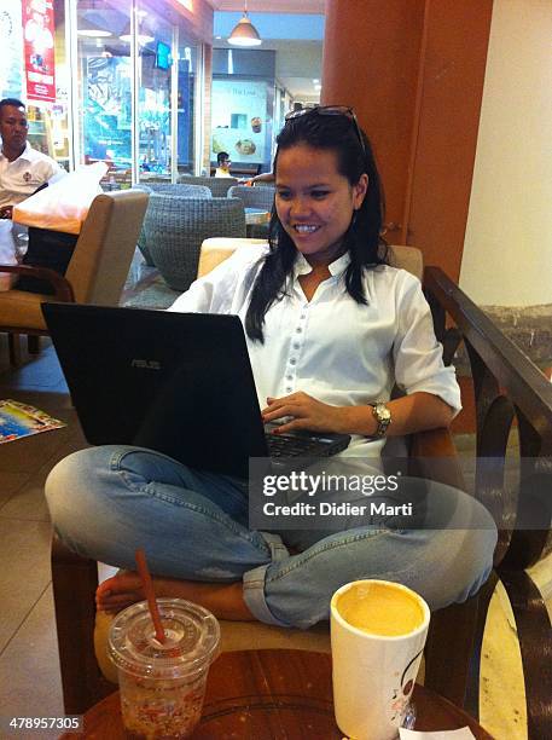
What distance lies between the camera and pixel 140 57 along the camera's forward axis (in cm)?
661

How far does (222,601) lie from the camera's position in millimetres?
1026

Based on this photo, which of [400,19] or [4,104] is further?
[4,104]

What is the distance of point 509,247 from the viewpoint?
2.23 metres

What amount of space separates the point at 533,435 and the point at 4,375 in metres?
2.88

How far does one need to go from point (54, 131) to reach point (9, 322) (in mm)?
2575

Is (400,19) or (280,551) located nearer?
(280,551)

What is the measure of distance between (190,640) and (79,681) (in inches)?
19.0

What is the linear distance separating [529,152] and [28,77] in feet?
11.4

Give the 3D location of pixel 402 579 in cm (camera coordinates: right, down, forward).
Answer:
(18, 29, 96)

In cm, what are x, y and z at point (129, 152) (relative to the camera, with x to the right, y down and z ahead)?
(-142, -211, 670)

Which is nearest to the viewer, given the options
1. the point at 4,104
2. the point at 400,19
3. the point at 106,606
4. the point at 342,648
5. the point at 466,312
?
the point at 342,648

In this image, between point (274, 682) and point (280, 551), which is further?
point (280, 551)

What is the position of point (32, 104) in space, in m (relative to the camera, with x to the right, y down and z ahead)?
(-1.60, -1.74, 4.52)

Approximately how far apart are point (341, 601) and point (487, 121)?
71.7 inches

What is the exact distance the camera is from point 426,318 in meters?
1.39

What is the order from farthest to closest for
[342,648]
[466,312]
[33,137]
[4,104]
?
[33,137], [4,104], [466,312], [342,648]

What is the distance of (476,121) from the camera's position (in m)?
2.11

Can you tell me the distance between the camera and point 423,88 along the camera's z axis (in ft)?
6.93

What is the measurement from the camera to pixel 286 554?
1.08m

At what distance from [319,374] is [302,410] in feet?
0.60

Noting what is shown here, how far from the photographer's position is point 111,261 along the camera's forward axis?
3.11 m

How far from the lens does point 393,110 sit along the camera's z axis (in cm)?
220
